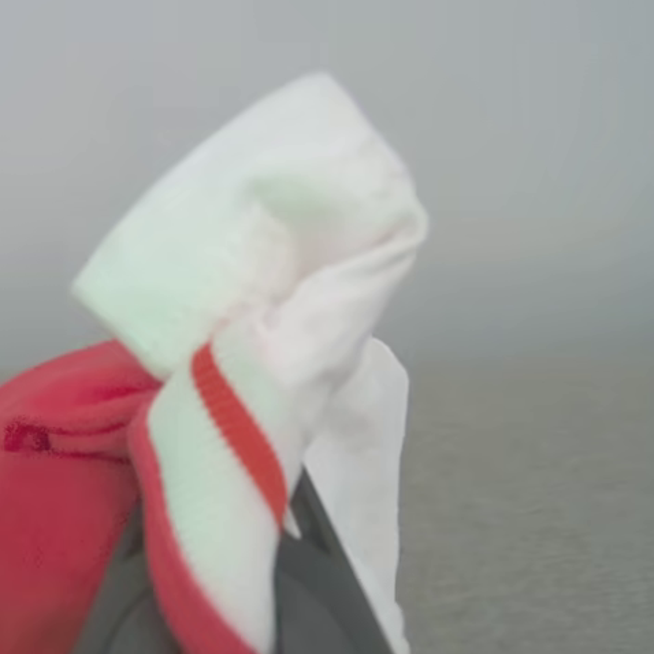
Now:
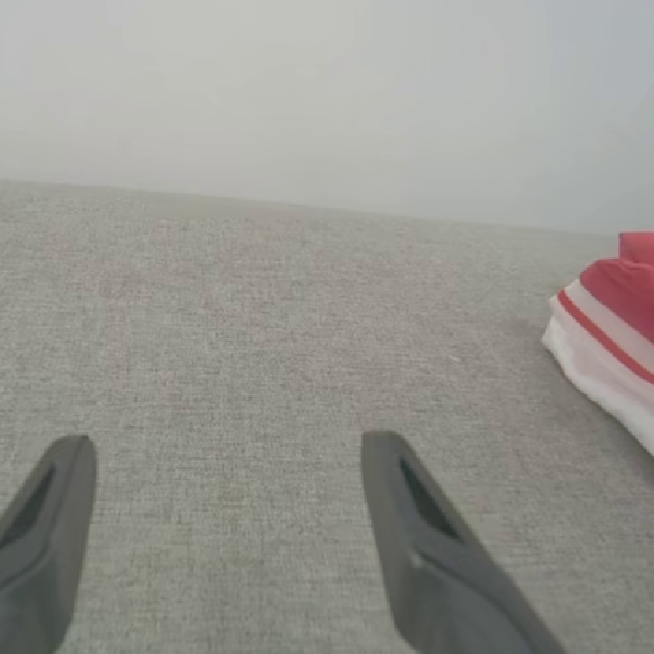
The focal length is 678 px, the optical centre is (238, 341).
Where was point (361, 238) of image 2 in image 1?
[532, 546]
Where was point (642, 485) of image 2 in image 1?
out of view
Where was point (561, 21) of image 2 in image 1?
out of view
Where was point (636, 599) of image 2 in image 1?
out of view
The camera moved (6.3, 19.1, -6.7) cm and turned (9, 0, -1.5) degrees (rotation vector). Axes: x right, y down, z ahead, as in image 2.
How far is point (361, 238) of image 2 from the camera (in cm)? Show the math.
In image 1: (532, 546)
Lens distortion: small
Without the rotation = (532, 546) rotated by (-9, 0, 1.5) degrees = (544, 677)
Parallax in y = 677 - 238 = 439 px
Pixels from centre = 677 - 341 = 336 px
Depth = (focal length * move down - pixels from centre * move ahead) / parallax = (678 * 19.1 - 336 * (-6.7)) / 439 = (12949.8 - (-2251.2)) / 439 = 15201 / 439 = 34.6 cm
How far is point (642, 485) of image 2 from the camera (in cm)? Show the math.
In image 1: out of view, so can't triangulate
Depth by eye ~ 21.6 cm
